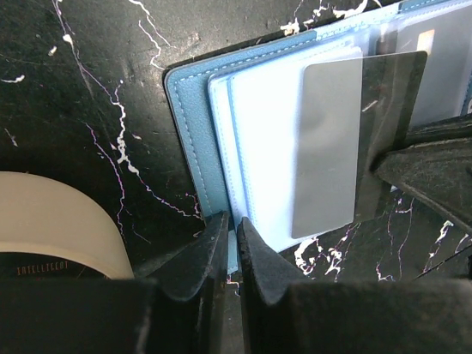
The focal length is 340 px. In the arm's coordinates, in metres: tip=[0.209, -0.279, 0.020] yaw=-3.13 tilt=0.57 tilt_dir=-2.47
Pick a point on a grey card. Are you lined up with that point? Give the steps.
Grey card: pixel (332, 84)
Where the gripper would land: (226, 217)
Error right in the picture: about 0.040 m
Error up in the picture: about 0.059 m
Picture right, in the arm's axes = (cos(yaw), sin(yaw)) = (cos(-3.13), sin(-3.13)) = (-1.000, -0.012)
Picture up, in the arm's axes = (-sin(yaw), cos(yaw)) = (0.012, -1.000)
Move = error right * picture right + error up * picture up = 0.040 * (-1.000, -0.012) + 0.059 * (0.012, -1.000) = (-0.039, -0.059) m
Goal = tip + move = (0.209, -0.279) + (-0.039, -0.059) = (0.170, -0.338) m
Length of the move = sqrt((-0.039)^2 + (-0.059)^2) = 0.071 m
Lined up (within 0.02 m)? 0.071 >= 0.02, so no
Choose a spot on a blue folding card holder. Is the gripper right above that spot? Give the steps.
Blue folding card holder: pixel (204, 90)
Where the gripper would land: (226, 217)
Error right in the picture: about -0.009 m
Error up in the picture: about 0.061 m
Picture right, in the arm's axes = (cos(yaw), sin(yaw)) = (cos(-3.13), sin(-3.13)) = (-1.000, -0.012)
Picture up, in the arm's axes = (-sin(yaw), cos(yaw)) = (0.012, -1.000)
Move = error right * picture right + error up * picture up = -0.009 * (-1.000, -0.012) + 0.061 * (0.012, -1.000) = (0.010, -0.061) m
Goal = tip + move = (0.209, -0.279) + (0.010, -0.061) = (0.219, -0.340) m
Length of the move = sqrt(0.010^2 + (-0.061)^2) = 0.062 m
Lined up (within 0.02 m)? 0.062 >= 0.02, so no
